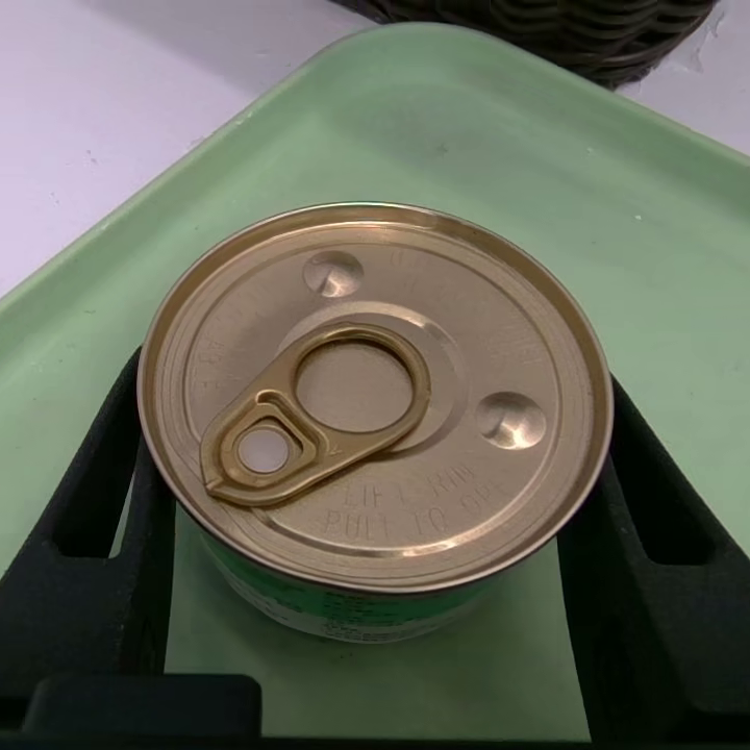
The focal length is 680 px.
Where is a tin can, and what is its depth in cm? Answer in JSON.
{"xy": [376, 409], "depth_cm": 9.4}
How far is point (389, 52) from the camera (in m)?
0.181
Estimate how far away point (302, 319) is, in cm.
10.2
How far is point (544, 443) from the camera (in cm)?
9.0
